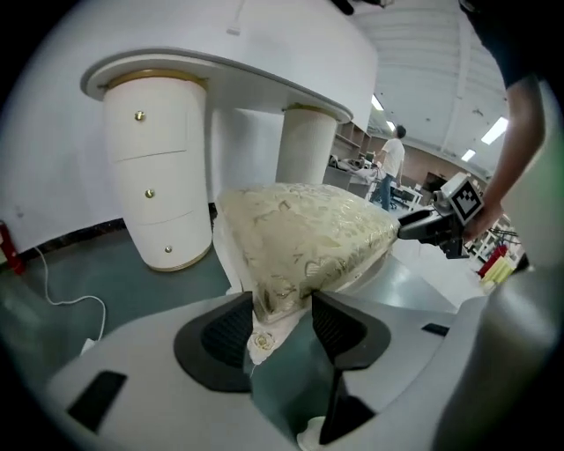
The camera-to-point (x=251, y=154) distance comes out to 88.7 centimetres.
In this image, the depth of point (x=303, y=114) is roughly 50.5 centimetres.
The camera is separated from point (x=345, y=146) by 142.7 centimetres.
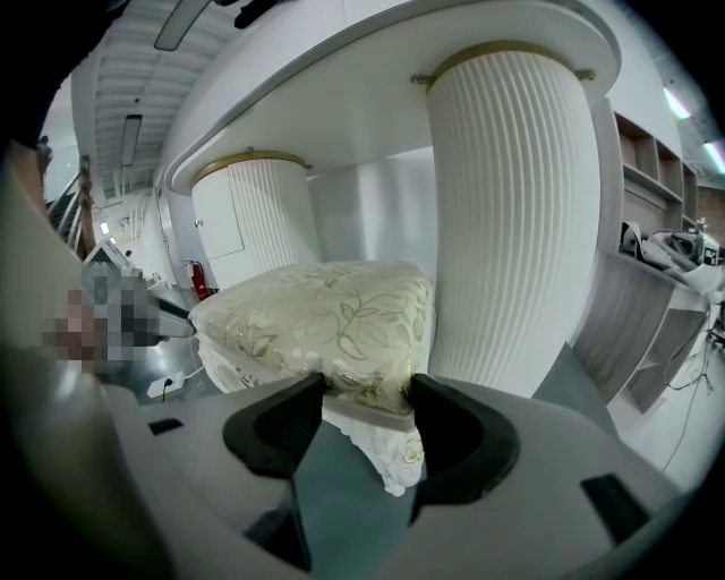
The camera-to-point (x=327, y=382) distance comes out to 10.6 centimetres.
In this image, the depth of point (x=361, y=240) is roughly 71.1 centimetres.
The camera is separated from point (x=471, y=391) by 7.2 centimetres.
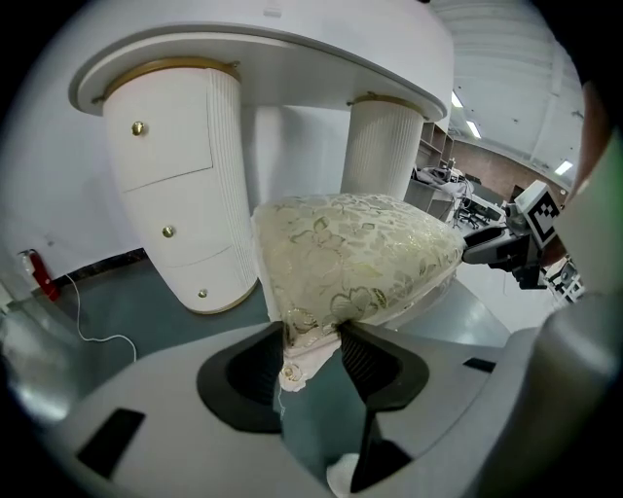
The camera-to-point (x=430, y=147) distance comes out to 109.1 centimetres.
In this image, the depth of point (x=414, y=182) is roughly 96.4 centimetres.
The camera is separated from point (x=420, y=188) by 94.6 centimetres.
